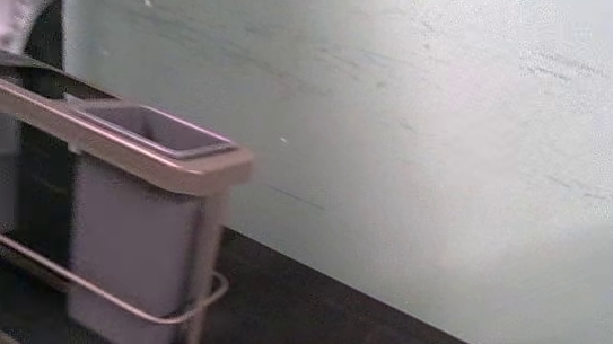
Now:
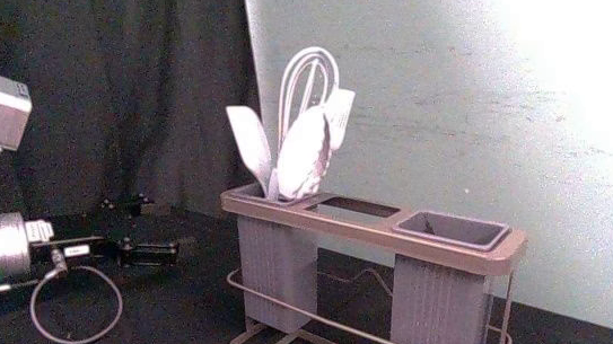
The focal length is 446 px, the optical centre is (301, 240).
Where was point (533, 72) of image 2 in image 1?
[366, 28]
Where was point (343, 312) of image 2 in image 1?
hidden
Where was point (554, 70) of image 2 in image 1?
[385, 31]
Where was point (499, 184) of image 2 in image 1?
[314, 139]
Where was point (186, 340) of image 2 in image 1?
out of view
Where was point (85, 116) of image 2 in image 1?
out of view
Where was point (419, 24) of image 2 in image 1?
out of view
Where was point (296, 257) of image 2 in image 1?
out of view
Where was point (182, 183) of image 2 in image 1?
out of view
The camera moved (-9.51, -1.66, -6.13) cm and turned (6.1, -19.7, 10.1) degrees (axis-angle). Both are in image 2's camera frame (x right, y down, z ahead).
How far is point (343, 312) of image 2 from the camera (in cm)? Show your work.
Match in image 1: hidden, so can't triangulate
Depth ≈ 50.8 cm
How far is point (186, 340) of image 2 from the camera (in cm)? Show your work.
Match in image 1: out of view, so can't triangulate
Depth ≈ 45.8 cm
